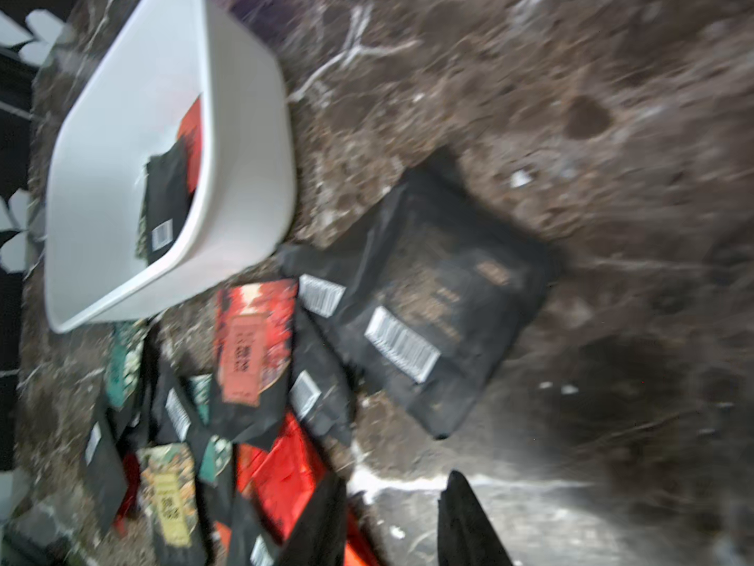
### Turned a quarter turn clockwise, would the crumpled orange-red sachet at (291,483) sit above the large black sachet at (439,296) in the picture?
yes

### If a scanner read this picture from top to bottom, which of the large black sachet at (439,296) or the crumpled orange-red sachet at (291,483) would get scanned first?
the large black sachet

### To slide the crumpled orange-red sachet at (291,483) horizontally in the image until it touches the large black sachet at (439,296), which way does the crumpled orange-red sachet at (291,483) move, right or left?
right

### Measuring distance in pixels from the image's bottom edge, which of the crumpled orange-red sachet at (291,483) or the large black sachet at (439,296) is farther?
the large black sachet

